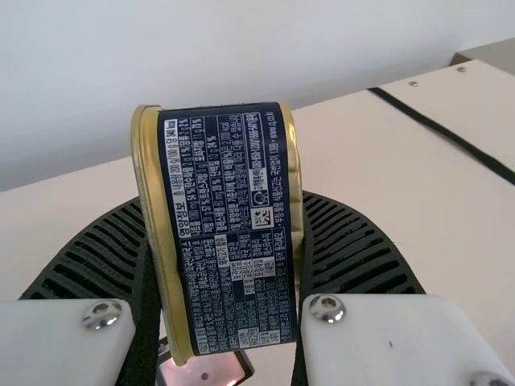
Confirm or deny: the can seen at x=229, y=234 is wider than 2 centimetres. yep
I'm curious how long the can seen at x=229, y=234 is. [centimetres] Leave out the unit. 7.9
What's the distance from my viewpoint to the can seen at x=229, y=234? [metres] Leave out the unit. 0.096
